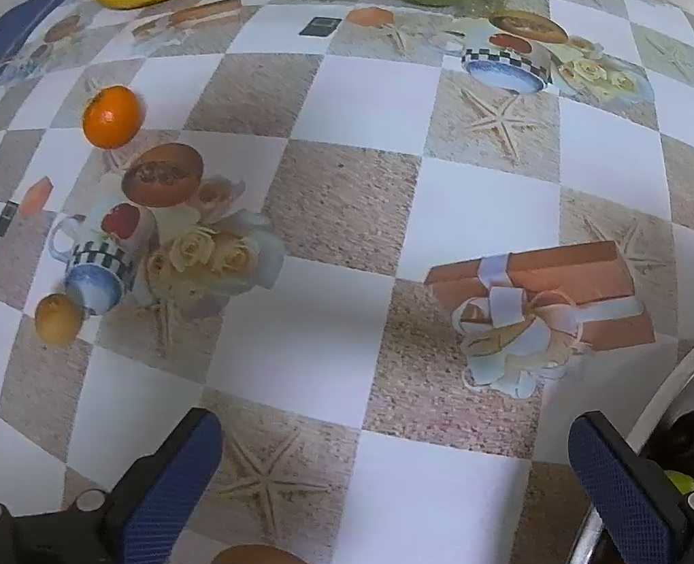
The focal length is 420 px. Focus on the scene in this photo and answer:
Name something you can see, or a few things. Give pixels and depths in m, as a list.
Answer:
- tangerine (113, 117): 0.193 m
- small yellow-brown fruit (60, 319): 0.162 m

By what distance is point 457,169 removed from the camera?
183mm

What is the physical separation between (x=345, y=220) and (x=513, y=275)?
7.5cm

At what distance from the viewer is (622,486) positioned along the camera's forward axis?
70 millimetres

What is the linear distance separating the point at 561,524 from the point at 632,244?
0.13 meters

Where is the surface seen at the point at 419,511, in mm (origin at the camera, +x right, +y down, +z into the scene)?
(25, 86, 137)

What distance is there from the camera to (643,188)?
0.559ft

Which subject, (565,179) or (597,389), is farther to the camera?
(565,179)

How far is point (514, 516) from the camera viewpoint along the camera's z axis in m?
0.13

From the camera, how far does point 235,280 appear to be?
0.18 m

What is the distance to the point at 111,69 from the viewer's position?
245 mm

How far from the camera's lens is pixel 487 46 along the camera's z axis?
211 millimetres

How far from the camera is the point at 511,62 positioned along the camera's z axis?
0.20 m

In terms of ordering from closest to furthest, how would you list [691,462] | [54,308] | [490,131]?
[691,462] < [54,308] < [490,131]

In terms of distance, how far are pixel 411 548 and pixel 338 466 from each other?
0.04 m

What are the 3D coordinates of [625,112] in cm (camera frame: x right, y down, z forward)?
(15.8, -10.0, 18.7)

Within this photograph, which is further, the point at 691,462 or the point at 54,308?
the point at 54,308

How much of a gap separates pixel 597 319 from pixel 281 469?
0.468 feet
